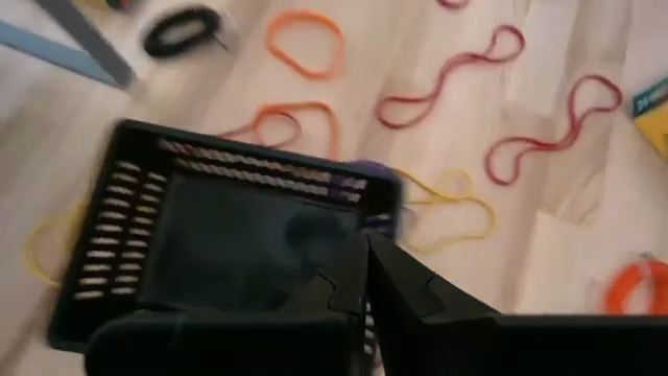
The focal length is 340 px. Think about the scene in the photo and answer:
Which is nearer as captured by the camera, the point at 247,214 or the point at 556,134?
the point at 247,214

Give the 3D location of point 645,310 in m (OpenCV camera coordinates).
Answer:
(0.215, 0.083, 0.233)

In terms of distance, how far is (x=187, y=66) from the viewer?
25.2 centimetres

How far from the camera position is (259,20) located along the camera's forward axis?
268 mm

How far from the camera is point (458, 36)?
0.922 ft

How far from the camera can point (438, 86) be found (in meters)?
0.267

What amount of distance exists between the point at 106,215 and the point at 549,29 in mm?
365

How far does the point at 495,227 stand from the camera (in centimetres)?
24.1

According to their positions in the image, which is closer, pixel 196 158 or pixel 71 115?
pixel 196 158

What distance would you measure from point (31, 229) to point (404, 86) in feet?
0.899

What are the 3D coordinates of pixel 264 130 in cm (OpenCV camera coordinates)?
(-5.2, -4.4, 24.4)

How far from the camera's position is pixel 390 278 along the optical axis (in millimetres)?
74

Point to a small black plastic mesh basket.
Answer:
(210,245)

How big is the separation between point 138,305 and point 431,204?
203 mm

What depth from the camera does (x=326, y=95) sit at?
0.256 meters

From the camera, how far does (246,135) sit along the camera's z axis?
24.2 centimetres

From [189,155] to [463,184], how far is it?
18.8cm

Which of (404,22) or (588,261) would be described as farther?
(404,22)
